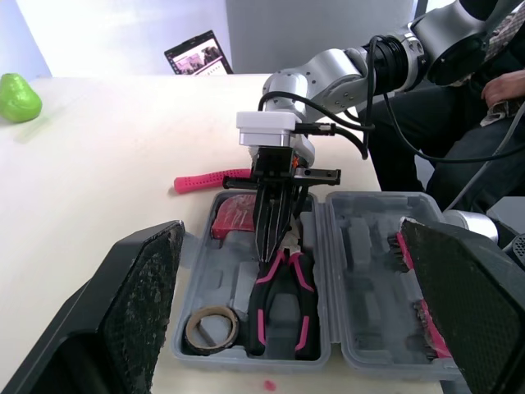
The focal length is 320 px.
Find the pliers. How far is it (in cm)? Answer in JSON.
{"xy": [290, 258], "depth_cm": 29.0}
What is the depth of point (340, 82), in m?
0.311
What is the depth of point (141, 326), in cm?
6.8
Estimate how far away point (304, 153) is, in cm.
30.1
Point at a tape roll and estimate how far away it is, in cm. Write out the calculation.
Pixel: (208, 311)
Edge pixels: (184, 330), (239, 330)
Apparent span = 239 - 184 = 55 px
Physical span ≈ 4.1 cm
Depth = focal length × physical span / apparent span = 320 × 4.1 / 55 = 23.9 cm
